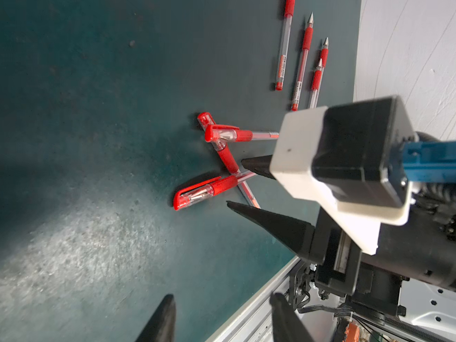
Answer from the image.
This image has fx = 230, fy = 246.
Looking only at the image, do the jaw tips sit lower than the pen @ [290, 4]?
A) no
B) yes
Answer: B
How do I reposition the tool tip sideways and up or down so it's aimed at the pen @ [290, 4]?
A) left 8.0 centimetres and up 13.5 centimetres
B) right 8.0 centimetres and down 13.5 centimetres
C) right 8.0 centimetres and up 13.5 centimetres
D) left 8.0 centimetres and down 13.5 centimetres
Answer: C
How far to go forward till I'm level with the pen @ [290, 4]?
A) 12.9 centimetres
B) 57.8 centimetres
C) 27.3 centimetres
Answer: C
